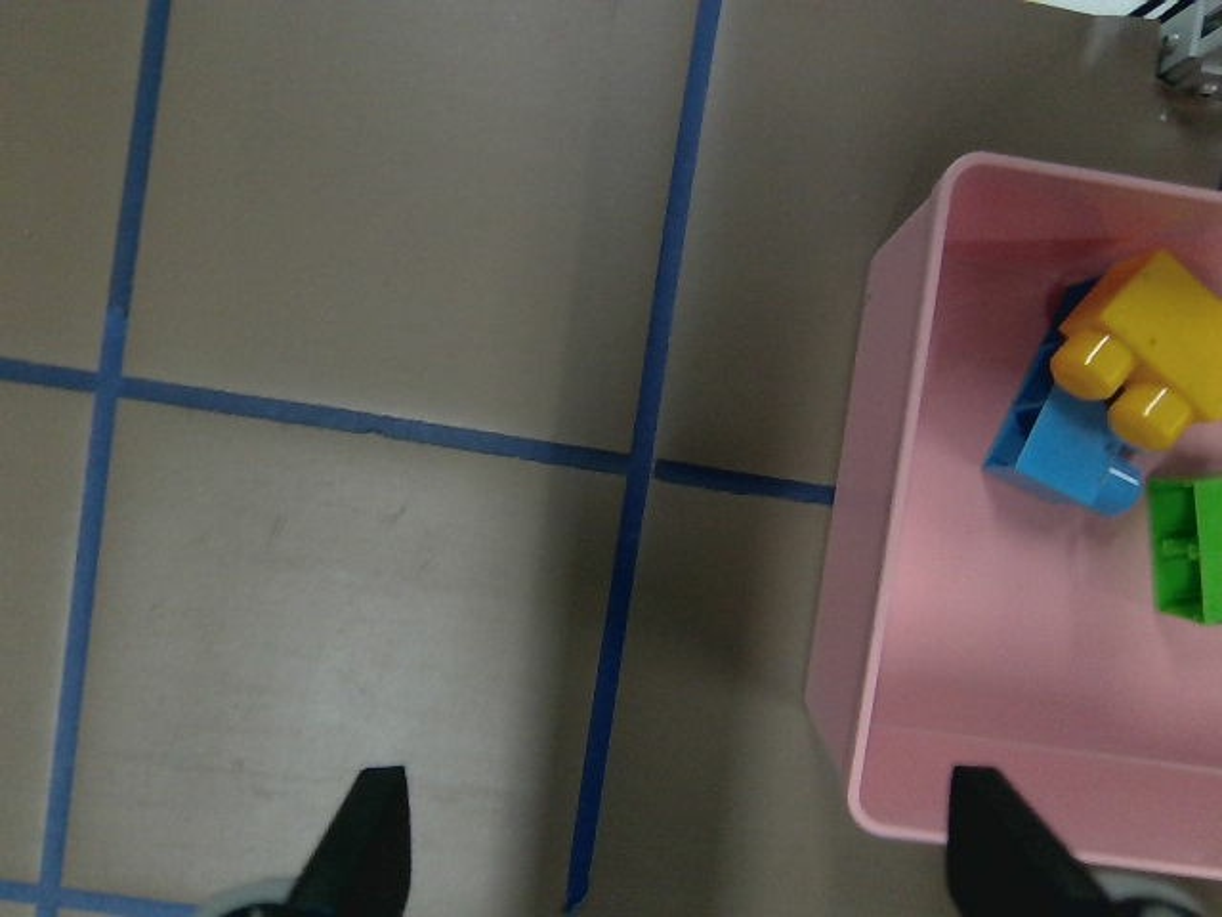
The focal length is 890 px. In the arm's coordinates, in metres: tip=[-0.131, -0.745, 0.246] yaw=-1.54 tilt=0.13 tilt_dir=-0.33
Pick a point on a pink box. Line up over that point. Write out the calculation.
Pink box: at (990, 631)
Going straight down, the gripper lands at: (624, 590)
Gap right in the image ≈ 0.168 m
Gap up in the image ≈ -0.023 m
Image right, in the arm's axes = (cos(yaw), sin(yaw)) = (cos(-1.54), sin(-1.54)) = (0.031, -1.000)
Image up, in the arm's axes = (-sin(yaw), cos(yaw)) = (1.000, 0.031)
Move = gap right × image right + gap up × image up = 0.168 × (0.031, -1.000) + (-0.023) × (1.000, 0.031) = (-0.018, -0.169) m
Target = tip + move = (-0.131, -0.745) + (-0.018, -0.169) = (-0.149, -0.914) m
Length of the move = √((-0.018)² + (-0.169)²) = 0.170 m
Lined up already (within 0.02 m)? 0.170 ≥ 0.02, so no
